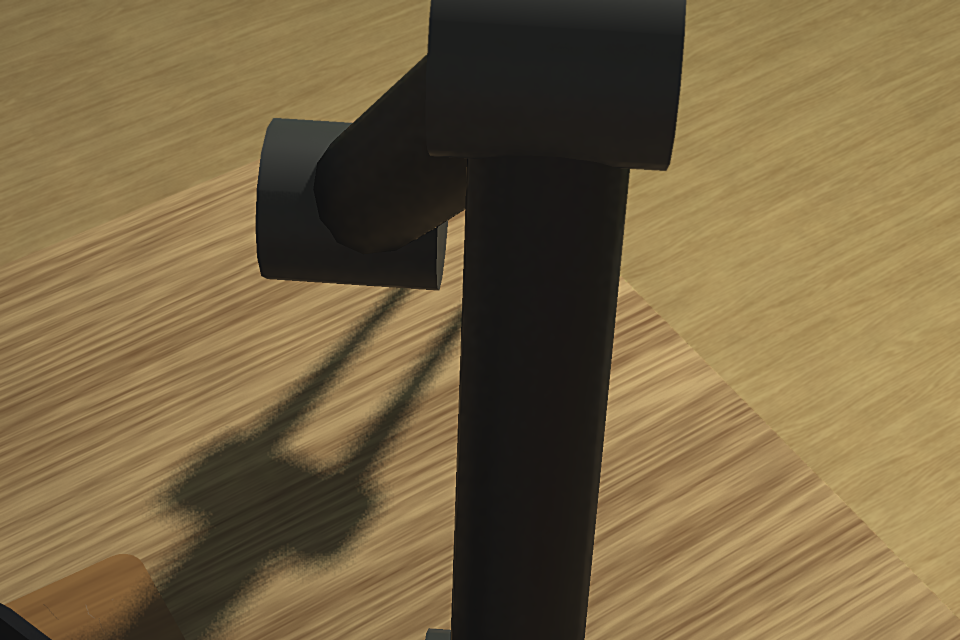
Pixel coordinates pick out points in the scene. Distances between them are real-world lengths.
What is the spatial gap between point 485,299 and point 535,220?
4.2 centimetres

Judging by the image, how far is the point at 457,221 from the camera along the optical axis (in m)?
1.154

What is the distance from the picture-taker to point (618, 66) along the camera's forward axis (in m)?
0.538

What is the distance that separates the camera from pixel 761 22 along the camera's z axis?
2.700m

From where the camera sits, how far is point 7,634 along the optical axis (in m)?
0.903

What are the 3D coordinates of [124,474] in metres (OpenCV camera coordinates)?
(-0.212, 0.092, 1.005)

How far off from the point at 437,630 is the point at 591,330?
8.42 inches

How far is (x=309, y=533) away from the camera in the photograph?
3.211ft

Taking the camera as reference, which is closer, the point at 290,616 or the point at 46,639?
the point at 46,639

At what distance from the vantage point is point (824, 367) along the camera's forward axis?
7.255 feet

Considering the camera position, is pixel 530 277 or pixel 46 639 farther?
pixel 46 639

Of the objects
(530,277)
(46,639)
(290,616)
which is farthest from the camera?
(290,616)

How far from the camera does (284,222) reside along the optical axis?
0.752 m

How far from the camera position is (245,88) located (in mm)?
2569

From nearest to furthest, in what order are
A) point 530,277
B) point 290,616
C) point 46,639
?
point 530,277, point 46,639, point 290,616

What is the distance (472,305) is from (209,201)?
58.2cm

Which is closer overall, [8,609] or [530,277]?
[530,277]

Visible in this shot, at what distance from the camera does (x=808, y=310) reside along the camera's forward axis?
2.279 m

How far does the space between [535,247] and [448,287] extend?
52.9 cm

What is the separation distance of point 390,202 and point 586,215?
12.6 cm

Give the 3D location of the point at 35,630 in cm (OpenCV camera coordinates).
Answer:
(-23.4, 16.4, 88.7)

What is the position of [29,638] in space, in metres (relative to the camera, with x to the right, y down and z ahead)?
(-0.236, 0.167, 0.884)

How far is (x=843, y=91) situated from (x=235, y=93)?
3.054 ft
